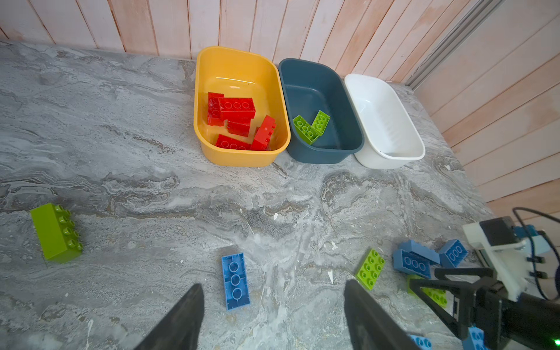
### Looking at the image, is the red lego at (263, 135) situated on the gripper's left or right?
Should be left.

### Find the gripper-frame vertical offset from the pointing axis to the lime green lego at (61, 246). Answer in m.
Go 0.078 meters down.

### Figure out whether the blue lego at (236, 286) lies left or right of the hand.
Left, no doubt.

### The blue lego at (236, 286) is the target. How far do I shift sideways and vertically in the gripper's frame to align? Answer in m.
Move the gripper 0.053 meters left and 0.159 meters down.

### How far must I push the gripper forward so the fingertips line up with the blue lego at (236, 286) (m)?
Still 0.117 meters.

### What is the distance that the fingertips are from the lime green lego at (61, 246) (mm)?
approx 279 millimeters

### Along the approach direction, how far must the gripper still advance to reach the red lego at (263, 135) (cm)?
Still 27.7 centimeters.

